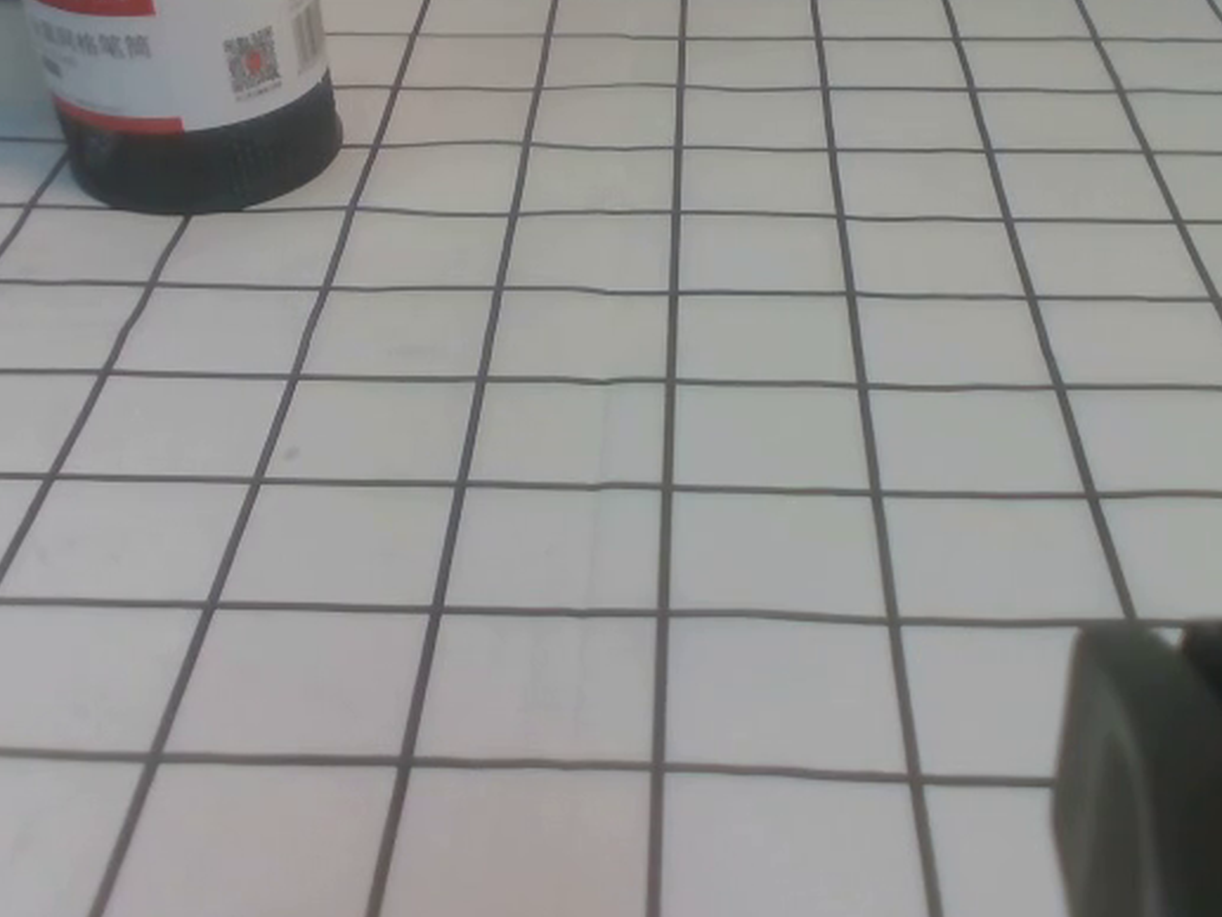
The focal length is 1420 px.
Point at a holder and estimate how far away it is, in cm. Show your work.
Location: (178, 36)
Edges: (35, 54), (319, 6)
Apparent size = √((319 - 35)² + (54 - 6)²) = 288 px
Real size ≈ 7.9 cm
Distance from the camera = focal length · real size / apparent size = 1420 · 7.9 / 288 = 39.0 cm
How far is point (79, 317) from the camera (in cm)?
38.1
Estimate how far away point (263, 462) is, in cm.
33.6
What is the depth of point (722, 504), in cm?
32.0
